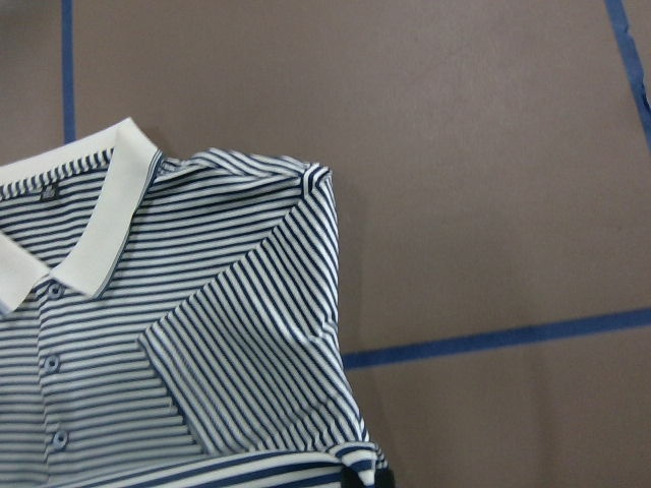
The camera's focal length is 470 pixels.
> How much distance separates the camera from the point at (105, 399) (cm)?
30.9 centimeters
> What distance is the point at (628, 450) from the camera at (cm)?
25.8 centimeters
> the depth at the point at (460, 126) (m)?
0.310 meters
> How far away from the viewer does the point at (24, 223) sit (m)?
0.352 meters
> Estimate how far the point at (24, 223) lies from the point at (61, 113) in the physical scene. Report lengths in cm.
9.1 centimeters
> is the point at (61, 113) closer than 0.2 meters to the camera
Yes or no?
no
